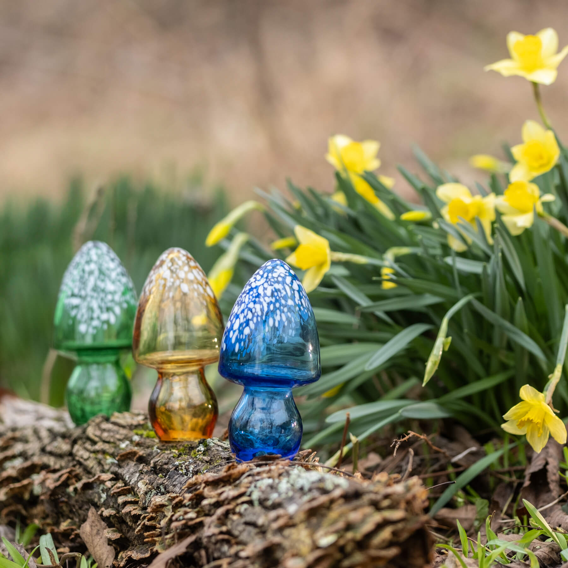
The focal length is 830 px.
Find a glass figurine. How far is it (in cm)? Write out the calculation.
Pixel: (269, 361)
Opposite edges: (263, 455), (276, 259)
Span in pixels = sqrt((276 - 263)**2 + (455 - 259)**2) = 196 px
Actual span ~ 12.3 cm
Depth = focal length * actual span / span in pixels = 830 * 12.3 / 196 = 52.1 cm
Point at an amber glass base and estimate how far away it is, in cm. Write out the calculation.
Pixel: (183, 406)
Opposite edges: (176, 371), (189, 439)
Span in pixels = sqrt((189 - 176)**2 + (439 - 371)**2) = 69 px
Actual span ~ 4.8 cm
Depth = focal length * actual span / span in pixels = 830 * 4.8 / 69 = 57.7 cm
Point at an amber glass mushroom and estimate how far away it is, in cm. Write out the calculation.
Pixel: (178, 345)
Opposite edges: (173, 248), (183, 439)
Span in pixels = sqrt((183 - 173)**2 + (439 - 248)**2) = 191 px
Actual span ~ 13.3 cm
Depth = focal length * actual span / span in pixels = 830 * 13.3 / 191 = 57.8 cm
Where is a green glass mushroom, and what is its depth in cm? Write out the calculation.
Pixel: (96, 331)
Opposite edges: (96, 241), (96, 414)
Span in pixels = 414 - 241 = 173 px
Actual span ~ 13.8 cm
Depth = focal length * actual span / span in pixels = 830 * 13.8 / 173 = 66.2 cm
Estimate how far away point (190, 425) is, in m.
0.577
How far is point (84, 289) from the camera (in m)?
0.648
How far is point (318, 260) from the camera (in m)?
0.649
